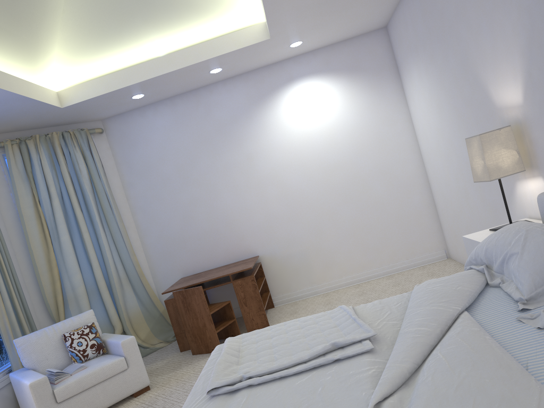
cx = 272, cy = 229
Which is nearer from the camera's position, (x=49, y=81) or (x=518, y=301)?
(x=518, y=301)

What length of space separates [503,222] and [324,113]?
229 cm

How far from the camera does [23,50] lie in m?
3.72

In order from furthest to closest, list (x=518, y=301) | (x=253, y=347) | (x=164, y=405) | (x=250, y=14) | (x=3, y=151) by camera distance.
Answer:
(x=3, y=151) → (x=250, y=14) → (x=164, y=405) → (x=253, y=347) → (x=518, y=301)

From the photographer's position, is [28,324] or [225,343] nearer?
[225,343]

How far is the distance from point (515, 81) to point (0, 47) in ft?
11.5

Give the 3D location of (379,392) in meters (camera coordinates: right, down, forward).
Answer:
(0.31, 0.47, 1.37)

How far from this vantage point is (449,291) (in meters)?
2.04

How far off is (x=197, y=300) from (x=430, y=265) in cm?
247

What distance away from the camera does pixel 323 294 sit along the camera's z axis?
5077mm

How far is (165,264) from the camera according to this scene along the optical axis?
5.22m

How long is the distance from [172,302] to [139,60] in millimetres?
2266

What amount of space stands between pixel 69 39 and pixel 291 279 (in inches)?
123

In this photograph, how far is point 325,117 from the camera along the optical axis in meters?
4.96

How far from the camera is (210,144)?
199 inches

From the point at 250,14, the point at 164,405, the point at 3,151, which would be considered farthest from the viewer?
the point at 3,151

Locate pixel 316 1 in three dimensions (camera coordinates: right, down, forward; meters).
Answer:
(0.34, -1.73, 3.59)

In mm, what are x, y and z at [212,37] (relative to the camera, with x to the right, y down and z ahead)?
(-543, -1739, 4276)

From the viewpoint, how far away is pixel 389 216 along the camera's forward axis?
16.5ft

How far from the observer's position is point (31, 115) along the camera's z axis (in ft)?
13.9

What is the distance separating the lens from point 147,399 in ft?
11.5

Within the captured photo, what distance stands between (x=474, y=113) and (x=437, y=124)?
87 cm

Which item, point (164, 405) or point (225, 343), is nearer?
point (225, 343)
